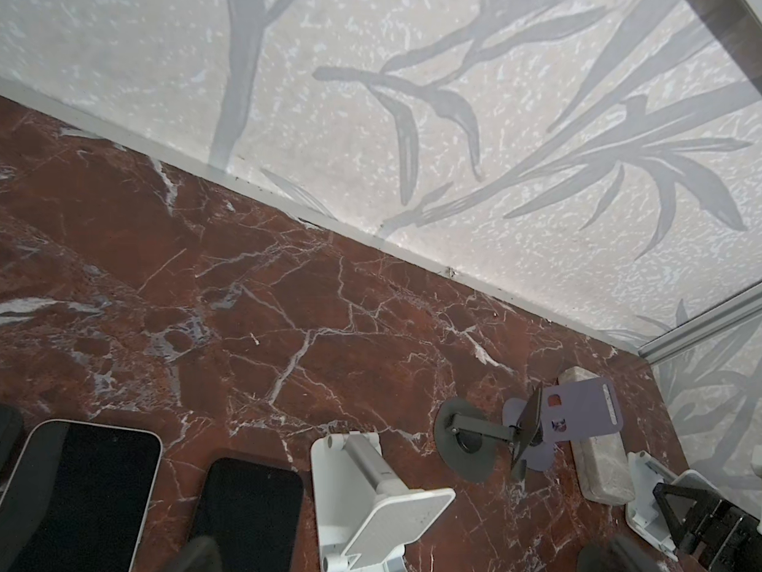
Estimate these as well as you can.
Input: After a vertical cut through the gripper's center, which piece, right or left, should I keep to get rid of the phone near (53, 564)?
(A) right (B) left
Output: (A)
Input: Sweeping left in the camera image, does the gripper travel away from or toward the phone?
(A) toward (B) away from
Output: (A)
